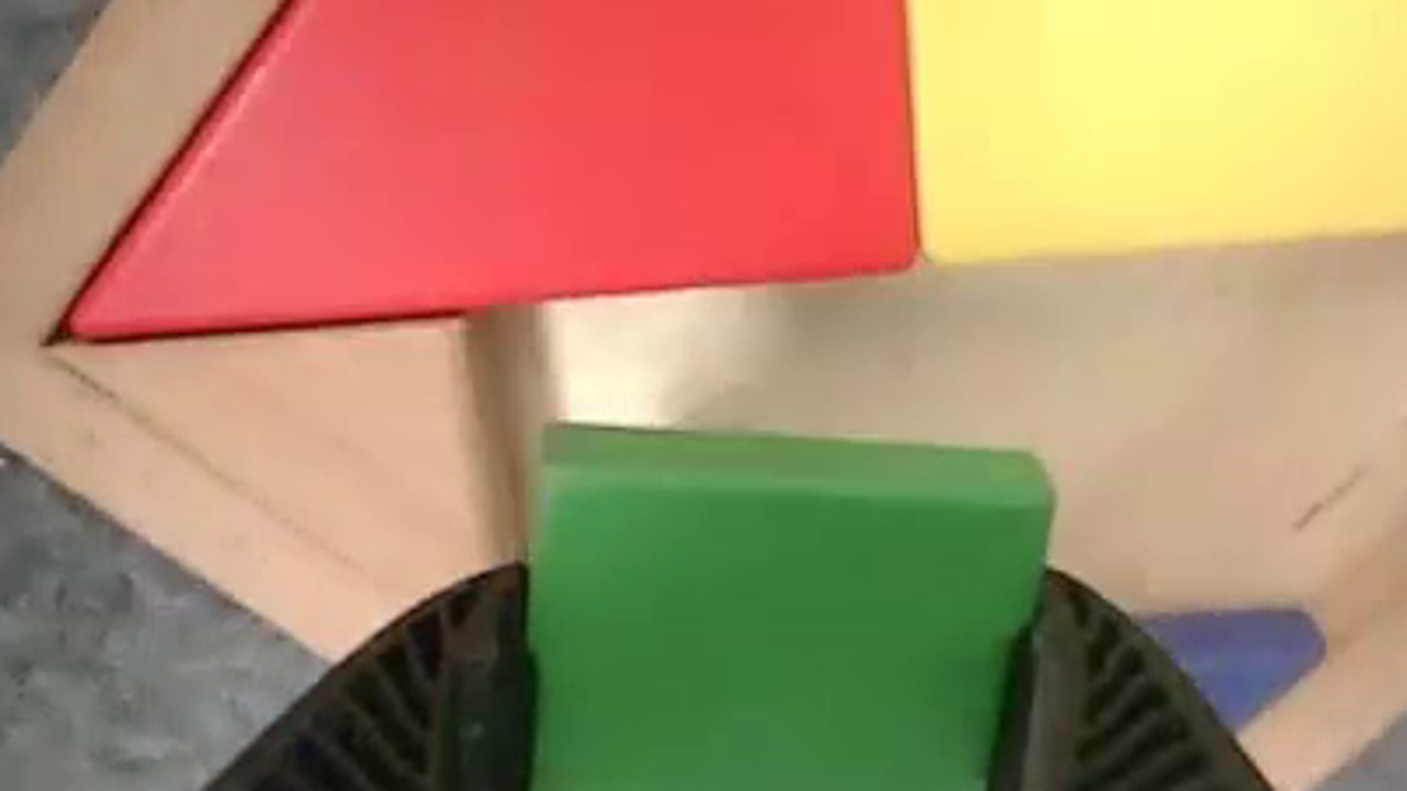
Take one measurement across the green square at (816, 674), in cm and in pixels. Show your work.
True size ~ 3.5 cm
Opposite edges: (535, 660), (1010, 684)
Size in pixels = sqrt((1010 - 535)**2 + (684 - 660)**2) = 476 px
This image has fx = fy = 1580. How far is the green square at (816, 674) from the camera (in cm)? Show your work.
Depth = focal length * true size / size in pixels = 1580 * 3.5 / 476 = 11.6 cm
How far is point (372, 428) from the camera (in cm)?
14.3
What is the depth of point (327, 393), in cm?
14.2
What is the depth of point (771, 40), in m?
0.128
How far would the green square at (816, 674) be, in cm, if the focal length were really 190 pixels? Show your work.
Depth = focal length * true size / size in pixels = 190 * 3.5 / 476 = 1.4 cm
